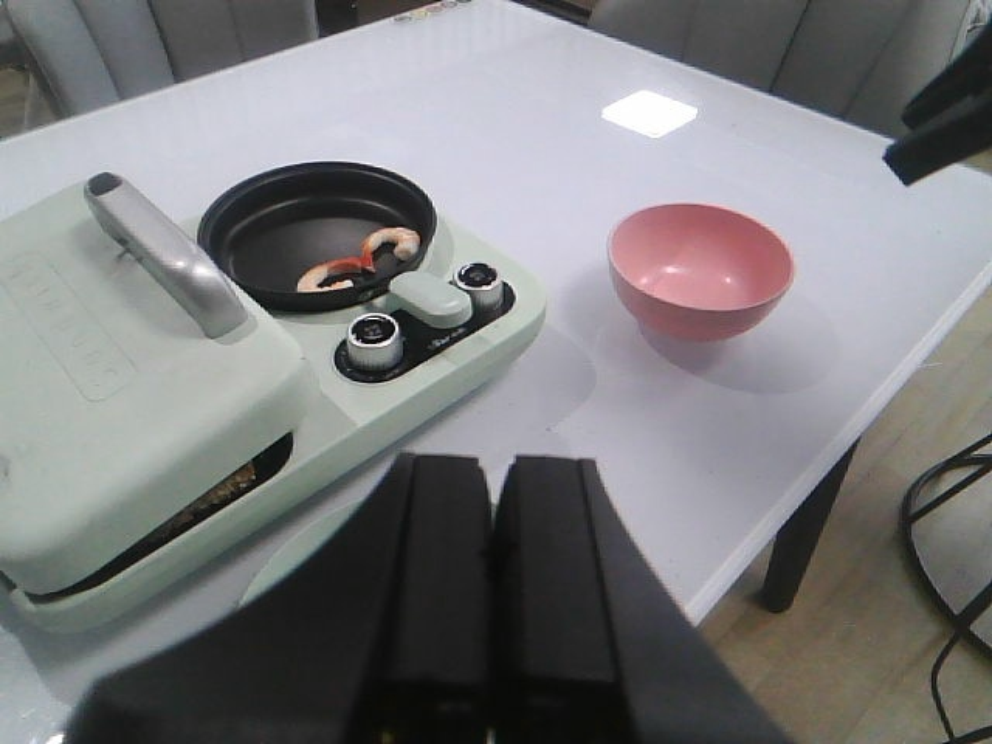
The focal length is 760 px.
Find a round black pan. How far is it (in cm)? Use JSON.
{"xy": [295, 217], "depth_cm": 59.5}
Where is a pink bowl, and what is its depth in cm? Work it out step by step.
Position in the image: (698, 270)
Edges: (611, 272), (792, 272)
Apparent size = 792 − 611 = 181 px
Actual size ≈ 13.3 cm
Depth = focal length × actual size ÷ apparent size = 760 × 13.3 ÷ 181 = 55.8 cm
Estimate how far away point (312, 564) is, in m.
0.08
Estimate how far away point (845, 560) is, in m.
1.35
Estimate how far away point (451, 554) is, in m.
0.09
